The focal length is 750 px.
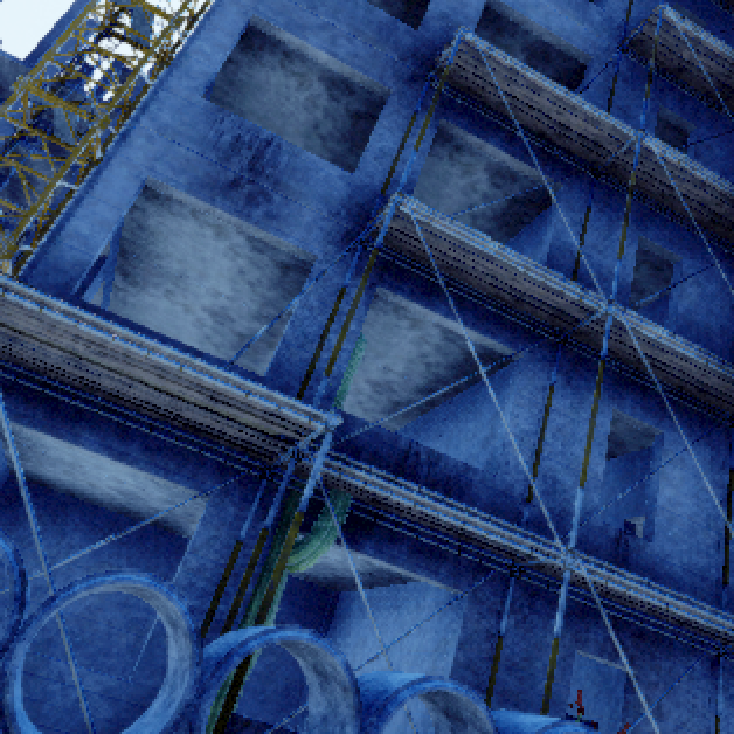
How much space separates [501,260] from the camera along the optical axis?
11.8 metres

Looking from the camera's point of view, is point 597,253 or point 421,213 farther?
point 597,253

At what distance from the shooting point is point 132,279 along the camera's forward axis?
16.8 meters

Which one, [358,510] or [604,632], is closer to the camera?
[358,510]

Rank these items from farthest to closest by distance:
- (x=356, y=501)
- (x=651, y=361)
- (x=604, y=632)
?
(x=651, y=361) > (x=604, y=632) > (x=356, y=501)

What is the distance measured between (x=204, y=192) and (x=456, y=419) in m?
7.32

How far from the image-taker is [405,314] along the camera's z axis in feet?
46.8

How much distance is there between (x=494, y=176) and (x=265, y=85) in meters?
5.33

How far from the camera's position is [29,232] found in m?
35.4

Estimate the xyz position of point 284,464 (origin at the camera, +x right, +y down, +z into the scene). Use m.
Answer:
(-1.04, 1.21, 10.64)

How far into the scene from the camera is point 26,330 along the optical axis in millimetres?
8895

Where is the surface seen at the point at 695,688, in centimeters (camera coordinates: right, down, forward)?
(534, 508, 1250)

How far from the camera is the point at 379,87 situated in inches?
547

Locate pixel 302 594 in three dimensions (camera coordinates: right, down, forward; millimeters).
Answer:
(-1335, 5092, 18929)

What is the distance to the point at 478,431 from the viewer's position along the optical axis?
14.9m

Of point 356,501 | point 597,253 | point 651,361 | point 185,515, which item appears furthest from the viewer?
point 185,515

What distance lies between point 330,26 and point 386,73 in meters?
1.39

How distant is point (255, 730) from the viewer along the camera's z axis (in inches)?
408

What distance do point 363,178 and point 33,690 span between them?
844 cm

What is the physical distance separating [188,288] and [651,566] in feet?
34.5

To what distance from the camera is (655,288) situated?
695 inches

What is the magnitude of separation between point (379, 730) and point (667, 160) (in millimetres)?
11745

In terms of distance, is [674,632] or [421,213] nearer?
[421,213]
